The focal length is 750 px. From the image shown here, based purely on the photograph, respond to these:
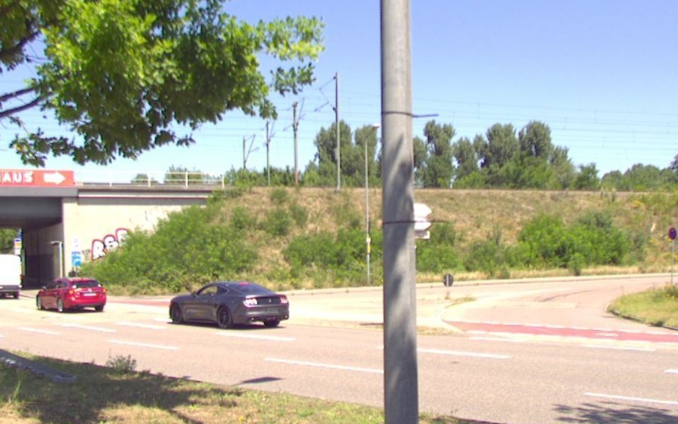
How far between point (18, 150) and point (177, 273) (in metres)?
37.7

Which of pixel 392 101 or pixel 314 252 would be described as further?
pixel 314 252

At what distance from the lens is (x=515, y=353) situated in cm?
1511

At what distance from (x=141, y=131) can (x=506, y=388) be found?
5932 mm

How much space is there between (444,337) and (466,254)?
1281 inches

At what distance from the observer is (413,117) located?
13.6 feet

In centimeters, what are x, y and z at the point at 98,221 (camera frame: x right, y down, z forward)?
(-1628, 61, 4995)

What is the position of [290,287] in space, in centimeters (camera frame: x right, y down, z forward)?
(-278, 414, 4213)

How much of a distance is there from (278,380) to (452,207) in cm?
4712

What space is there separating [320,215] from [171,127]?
4372cm

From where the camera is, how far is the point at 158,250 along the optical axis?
4479 cm

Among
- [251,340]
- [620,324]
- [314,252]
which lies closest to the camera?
[251,340]

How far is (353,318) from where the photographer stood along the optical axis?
2614 cm

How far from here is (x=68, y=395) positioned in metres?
8.77

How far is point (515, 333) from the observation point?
816 inches

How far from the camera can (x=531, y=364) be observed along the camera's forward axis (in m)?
13.2

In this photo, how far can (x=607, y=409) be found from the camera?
8.56 m

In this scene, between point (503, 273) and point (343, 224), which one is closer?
point (503, 273)

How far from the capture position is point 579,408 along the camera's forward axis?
8468mm

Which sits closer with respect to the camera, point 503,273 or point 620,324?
point 620,324

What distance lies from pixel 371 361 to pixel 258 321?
7.07 m

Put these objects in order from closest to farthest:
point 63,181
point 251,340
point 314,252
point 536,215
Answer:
point 251,340, point 314,252, point 63,181, point 536,215

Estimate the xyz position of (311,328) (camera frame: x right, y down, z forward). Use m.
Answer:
(-0.84, 3.42, 22.39)
